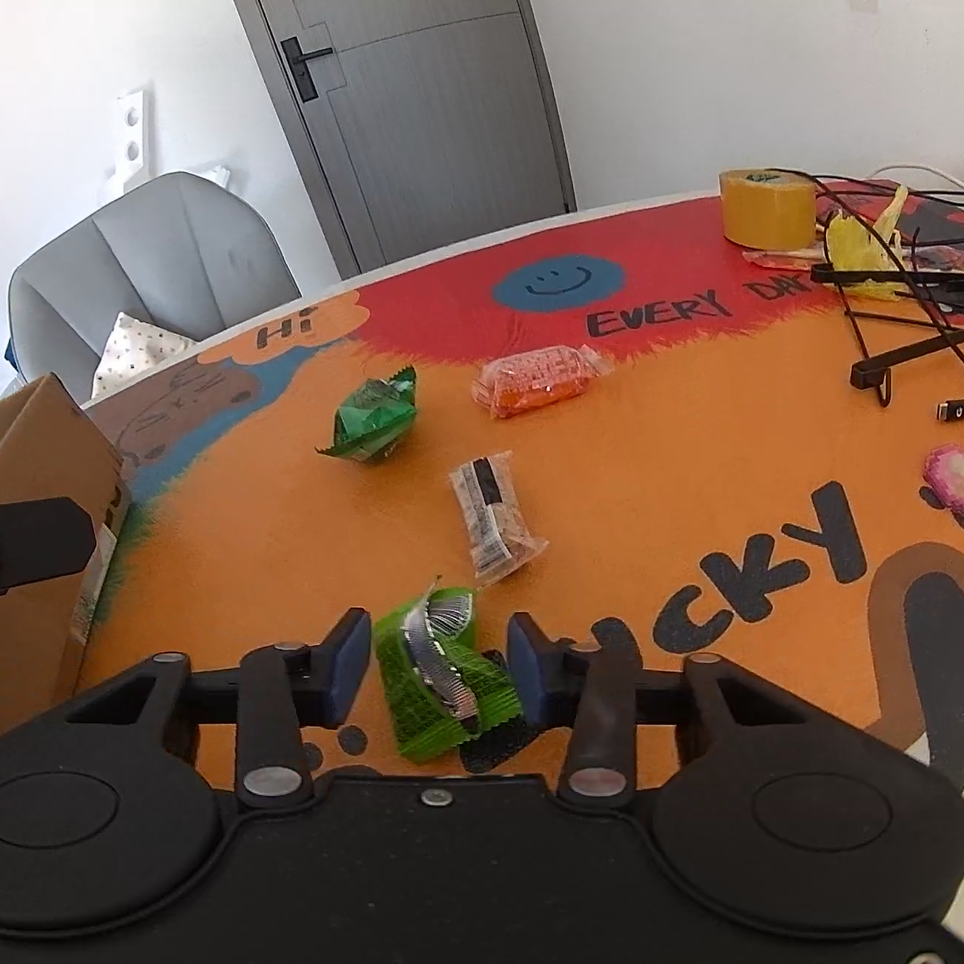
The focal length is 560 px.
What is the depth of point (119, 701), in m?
0.075
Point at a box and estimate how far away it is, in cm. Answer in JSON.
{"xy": [22, 450], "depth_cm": 21.5}
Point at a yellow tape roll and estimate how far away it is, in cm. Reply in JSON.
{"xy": [768, 209], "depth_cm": 31.0}
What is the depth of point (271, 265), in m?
0.818
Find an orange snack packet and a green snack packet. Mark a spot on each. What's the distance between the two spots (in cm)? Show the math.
Orange snack packet: pixel (546, 376), depth ≈ 26.0 cm
Green snack packet: pixel (377, 416), depth ≈ 24.9 cm
Difference in the image plane ≈ 8.2 cm
Depth difference = 26.0 - 24.9 = 1.1 cm
Distance = sqrt(difference in the image plane^2 + depth difference^2) = sqrt(8.2^2 + 1.1^2) = 8.3 cm
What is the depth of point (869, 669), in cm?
13.4
